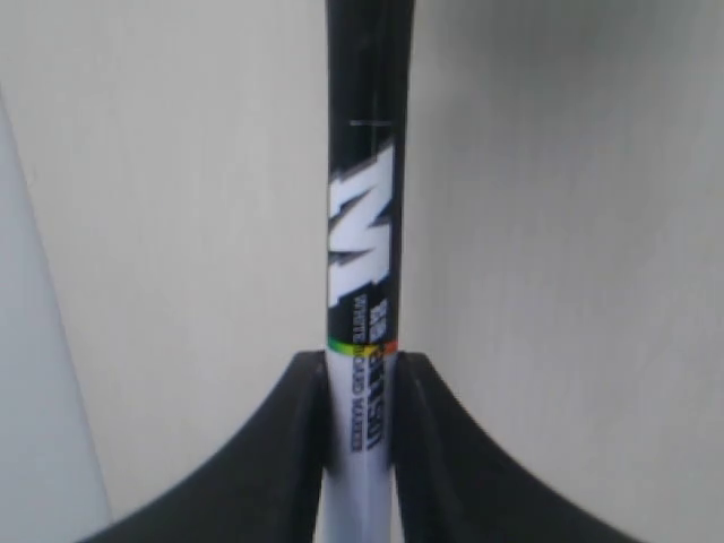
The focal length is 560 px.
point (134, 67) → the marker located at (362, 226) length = 14.9 centimeters
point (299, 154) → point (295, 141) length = 0.4 centimeters
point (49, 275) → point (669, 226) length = 28.7 centimeters
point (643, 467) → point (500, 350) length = 4.1 centimeters
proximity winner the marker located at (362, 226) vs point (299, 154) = The marker located at (362, 226)
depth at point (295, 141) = 16.6 centimeters
